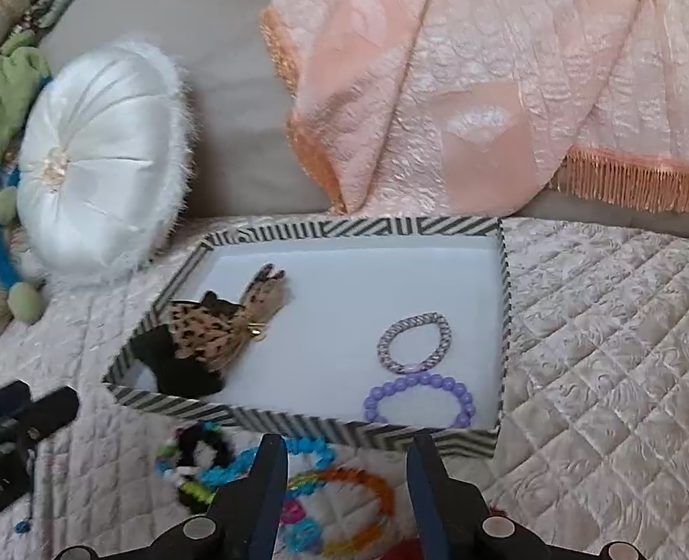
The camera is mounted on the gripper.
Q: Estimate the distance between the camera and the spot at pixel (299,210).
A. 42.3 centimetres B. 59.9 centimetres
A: B
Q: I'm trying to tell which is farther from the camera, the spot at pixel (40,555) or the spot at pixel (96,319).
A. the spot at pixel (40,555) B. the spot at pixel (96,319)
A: B
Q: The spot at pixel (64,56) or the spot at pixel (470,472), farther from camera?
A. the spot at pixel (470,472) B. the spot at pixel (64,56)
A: B
